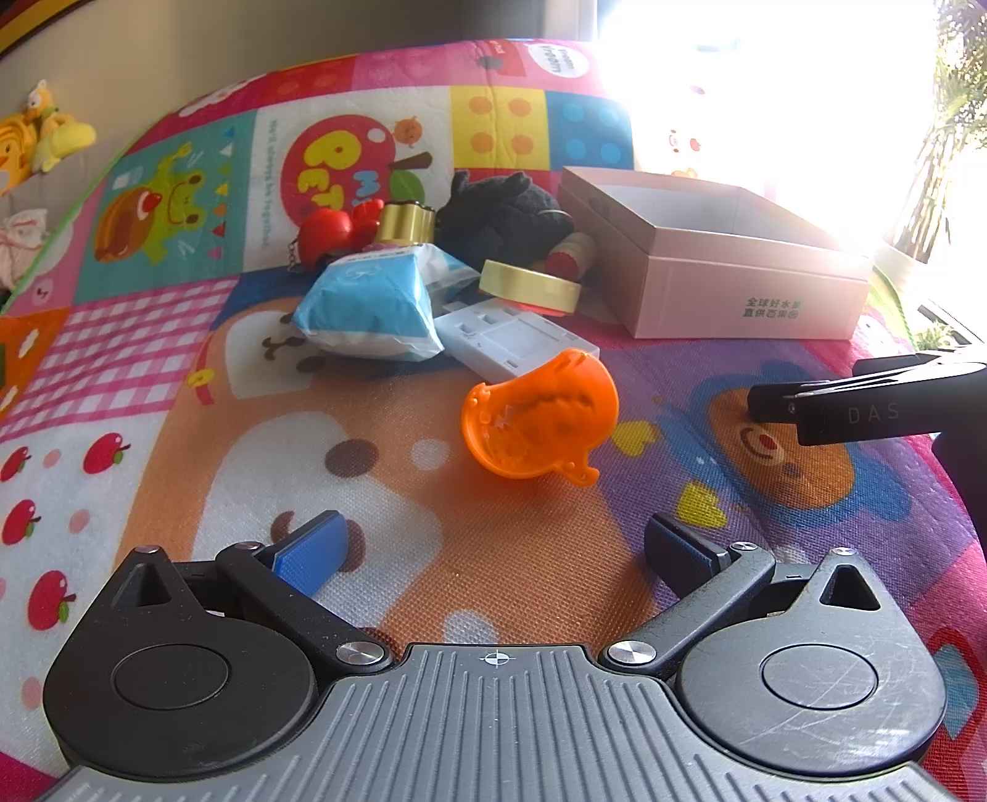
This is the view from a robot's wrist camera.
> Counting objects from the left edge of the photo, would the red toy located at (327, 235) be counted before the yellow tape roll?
Yes
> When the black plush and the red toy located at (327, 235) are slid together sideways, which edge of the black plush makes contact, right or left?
Left
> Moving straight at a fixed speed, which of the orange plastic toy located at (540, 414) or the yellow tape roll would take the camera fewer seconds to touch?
The orange plastic toy
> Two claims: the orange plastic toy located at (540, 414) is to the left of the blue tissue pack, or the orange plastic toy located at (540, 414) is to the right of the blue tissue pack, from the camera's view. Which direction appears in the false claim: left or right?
Left
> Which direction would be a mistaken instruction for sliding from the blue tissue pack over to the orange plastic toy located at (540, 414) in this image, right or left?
Left
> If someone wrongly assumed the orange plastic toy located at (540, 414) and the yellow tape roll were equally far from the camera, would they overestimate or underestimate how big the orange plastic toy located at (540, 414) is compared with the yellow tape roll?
Overestimate
